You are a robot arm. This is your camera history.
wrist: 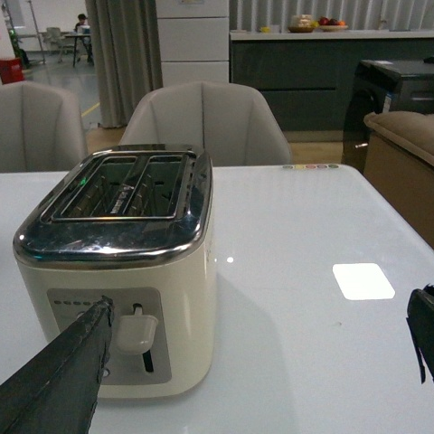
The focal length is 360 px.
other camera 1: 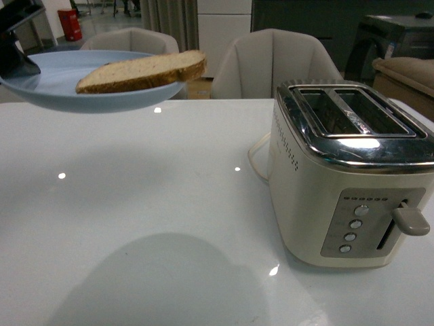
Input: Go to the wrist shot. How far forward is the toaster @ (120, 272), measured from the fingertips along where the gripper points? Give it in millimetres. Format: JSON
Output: {"answer_mm": 127}
